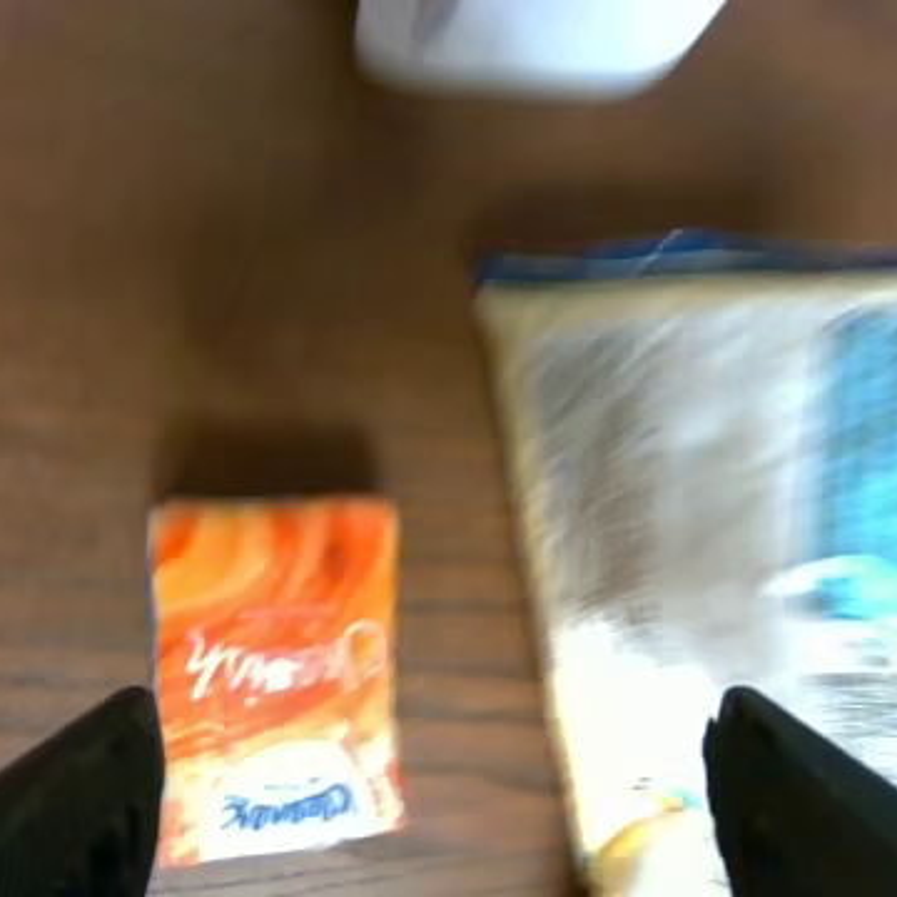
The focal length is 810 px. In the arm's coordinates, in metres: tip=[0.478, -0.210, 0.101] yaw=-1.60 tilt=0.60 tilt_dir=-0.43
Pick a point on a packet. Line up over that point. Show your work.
Packet: at (270, 569)
Where the gripper would land: (331, 645)
Error right in the image: about -0.012 m
Error up in the image: about 0.016 m
Image right, in the arm's axes = (cos(yaw), sin(yaw)) = (cos(-1.60), sin(-1.60)) = (-0.029, -1.000)
Image up, in the arm's axes = (-sin(yaw), cos(yaw)) = (1.000, -0.029)
Move = error right * image right + error up * image up = -0.012 * (-0.029, -1.000) + 0.016 * (1.000, -0.029) = (0.016, 0.012) m
Target = tip + move = (0.478, -0.210) + (0.016, 0.012) = (0.494, -0.198) m
Distance to move = sqrt(0.016^2 + 0.012^2) = 0.02000 m
Lined up before moving (within 0.02 m)? 0.02000 >= 0.02, so no
